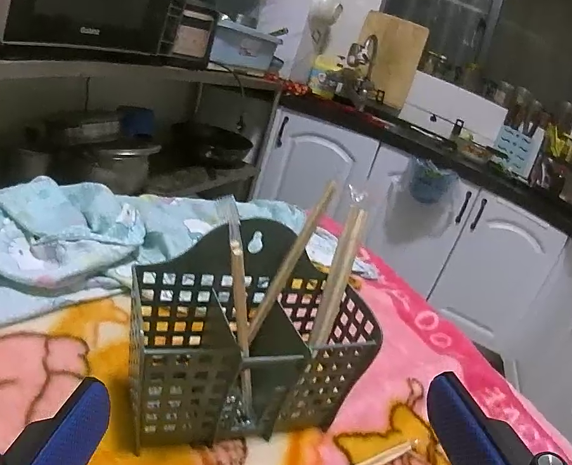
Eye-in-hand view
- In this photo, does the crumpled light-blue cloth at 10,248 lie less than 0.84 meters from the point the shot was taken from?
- yep
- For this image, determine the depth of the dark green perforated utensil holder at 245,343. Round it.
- approximately 0.2 meters
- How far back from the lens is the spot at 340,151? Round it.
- approximately 1.5 meters
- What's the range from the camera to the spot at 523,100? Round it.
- approximately 1.6 meters
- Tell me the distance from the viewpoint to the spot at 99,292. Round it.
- approximately 0.4 meters
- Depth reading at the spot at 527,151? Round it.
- approximately 1.6 meters
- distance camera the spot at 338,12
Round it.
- approximately 1.7 meters
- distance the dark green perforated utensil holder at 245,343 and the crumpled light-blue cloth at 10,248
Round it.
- approximately 0.3 meters
